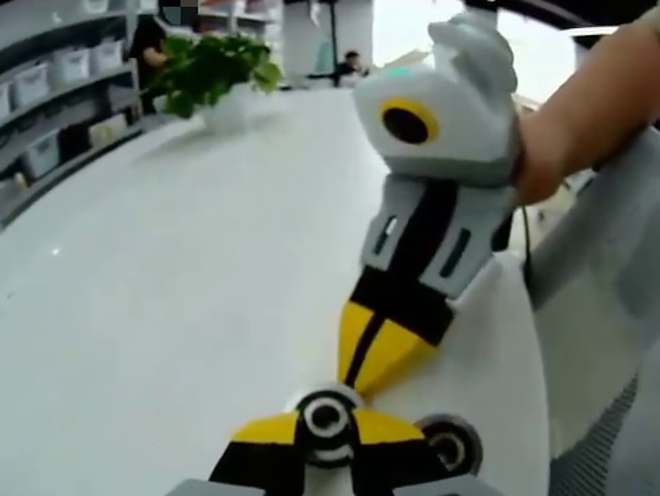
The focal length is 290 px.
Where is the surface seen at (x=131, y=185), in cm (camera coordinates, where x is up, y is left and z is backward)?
(13.2, 37.5, -44.6)

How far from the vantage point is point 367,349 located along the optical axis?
13.7 cm

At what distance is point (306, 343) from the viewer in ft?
0.559

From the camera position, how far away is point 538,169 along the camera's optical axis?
14.3 cm

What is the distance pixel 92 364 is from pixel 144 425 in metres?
0.078

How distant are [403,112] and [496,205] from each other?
0.199 ft

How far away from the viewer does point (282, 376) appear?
151mm

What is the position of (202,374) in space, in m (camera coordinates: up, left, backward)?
(-0.075, 0.078, -0.150)

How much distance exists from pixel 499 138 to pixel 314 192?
0.854 ft

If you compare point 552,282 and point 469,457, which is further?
point 552,282

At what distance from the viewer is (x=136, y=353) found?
0.159 meters

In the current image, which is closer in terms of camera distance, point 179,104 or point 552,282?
point 552,282

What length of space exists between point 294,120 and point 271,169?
1.308ft

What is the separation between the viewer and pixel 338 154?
0.464 meters

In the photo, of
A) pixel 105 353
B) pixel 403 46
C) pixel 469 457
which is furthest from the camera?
pixel 403 46

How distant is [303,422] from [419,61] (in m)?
0.164

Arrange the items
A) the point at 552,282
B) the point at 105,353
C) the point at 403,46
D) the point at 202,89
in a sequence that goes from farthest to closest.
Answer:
the point at 403,46 → the point at 202,89 → the point at 552,282 → the point at 105,353

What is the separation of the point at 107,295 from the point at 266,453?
23.6cm

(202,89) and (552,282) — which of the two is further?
(202,89)

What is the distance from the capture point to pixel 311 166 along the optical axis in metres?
0.419

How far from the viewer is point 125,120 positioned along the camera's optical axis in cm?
186.0

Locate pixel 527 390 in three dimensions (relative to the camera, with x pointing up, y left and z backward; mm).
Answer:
(-84, -126, -132)

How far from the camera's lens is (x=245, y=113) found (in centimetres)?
68.8
